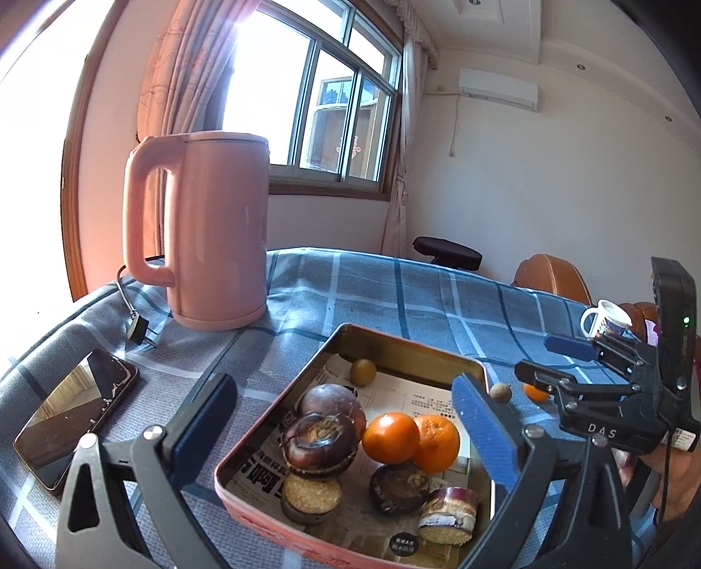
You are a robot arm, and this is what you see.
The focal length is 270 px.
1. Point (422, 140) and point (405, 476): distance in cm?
roughly 277.6 cm
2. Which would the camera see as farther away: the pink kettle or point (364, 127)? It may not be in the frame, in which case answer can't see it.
point (364, 127)
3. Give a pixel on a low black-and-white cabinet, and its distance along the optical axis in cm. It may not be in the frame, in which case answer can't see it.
can't see it
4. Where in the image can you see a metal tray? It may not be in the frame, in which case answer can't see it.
(420, 359)
